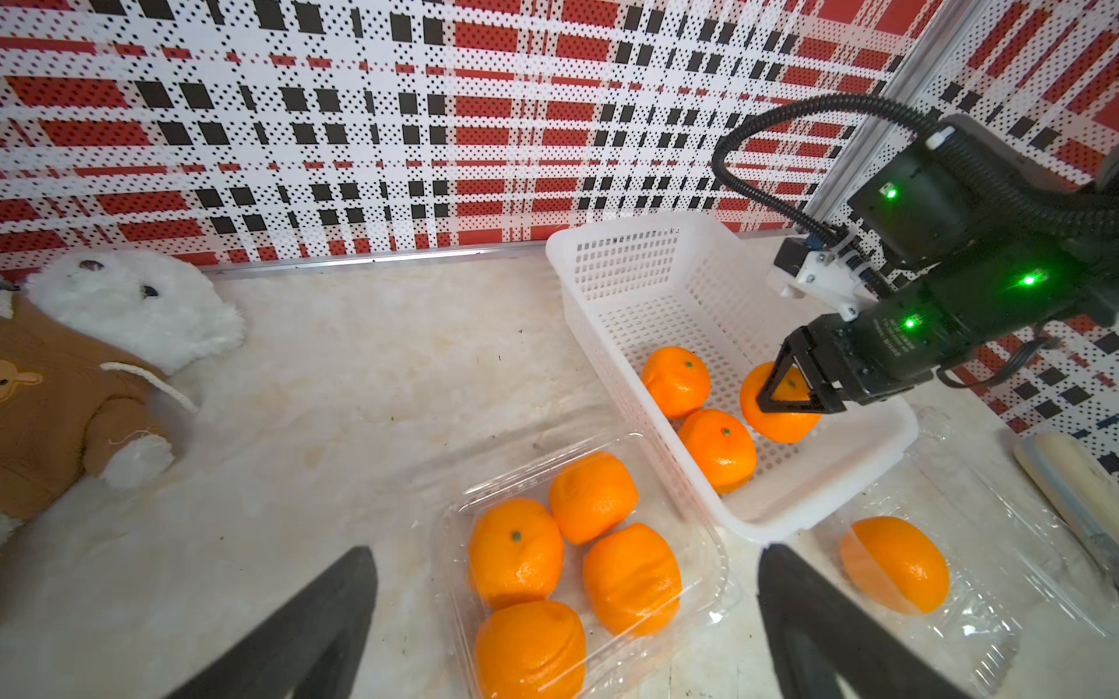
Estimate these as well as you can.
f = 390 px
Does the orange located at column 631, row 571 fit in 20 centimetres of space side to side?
yep

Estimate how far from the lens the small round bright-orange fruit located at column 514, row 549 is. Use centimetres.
28.5 centimetres

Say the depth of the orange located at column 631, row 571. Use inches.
11.6 inches

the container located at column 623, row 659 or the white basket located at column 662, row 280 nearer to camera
the container

